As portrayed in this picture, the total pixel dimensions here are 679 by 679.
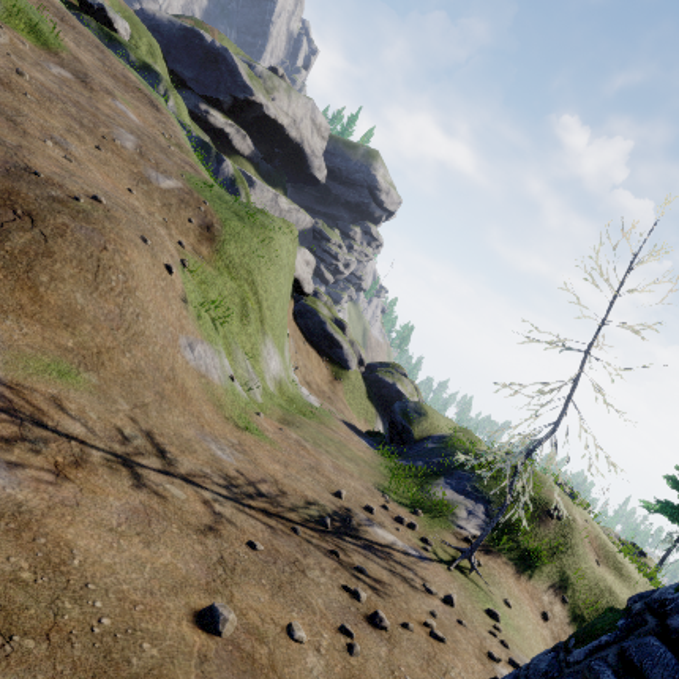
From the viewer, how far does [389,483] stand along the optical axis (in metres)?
15.9

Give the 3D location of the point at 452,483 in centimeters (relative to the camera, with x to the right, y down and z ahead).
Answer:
(391, 502, 1665)

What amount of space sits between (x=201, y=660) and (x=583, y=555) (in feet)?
47.0

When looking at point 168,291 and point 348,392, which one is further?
point 348,392

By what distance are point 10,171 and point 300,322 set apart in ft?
94.4

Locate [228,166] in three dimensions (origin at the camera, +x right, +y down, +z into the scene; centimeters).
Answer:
(-861, -1355, 4422)

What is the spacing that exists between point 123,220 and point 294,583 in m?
10.0

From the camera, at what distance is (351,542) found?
8752 mm

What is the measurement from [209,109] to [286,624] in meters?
65.9

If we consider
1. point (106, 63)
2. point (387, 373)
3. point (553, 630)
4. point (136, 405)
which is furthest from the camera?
point (387, 373)

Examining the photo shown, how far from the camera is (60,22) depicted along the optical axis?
33.6 metres

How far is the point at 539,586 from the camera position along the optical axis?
491 inches

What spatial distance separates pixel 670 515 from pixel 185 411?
89.1 ft

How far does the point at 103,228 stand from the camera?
11969 millimetres

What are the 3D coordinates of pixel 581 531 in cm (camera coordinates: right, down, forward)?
(769, 609, 1462)

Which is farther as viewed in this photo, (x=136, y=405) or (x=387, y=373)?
(x=387, y=373)

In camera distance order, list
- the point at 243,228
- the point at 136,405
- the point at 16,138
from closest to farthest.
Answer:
the point at 136,405
the point at 16,138
the point at 243,228

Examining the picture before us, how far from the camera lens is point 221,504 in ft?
24.2

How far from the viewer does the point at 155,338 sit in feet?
37.4

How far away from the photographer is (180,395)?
35.4 ft

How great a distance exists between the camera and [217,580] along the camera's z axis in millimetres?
5347

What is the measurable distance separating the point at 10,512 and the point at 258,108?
223 ft

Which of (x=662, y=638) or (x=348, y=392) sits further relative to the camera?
(x=348, y=392)
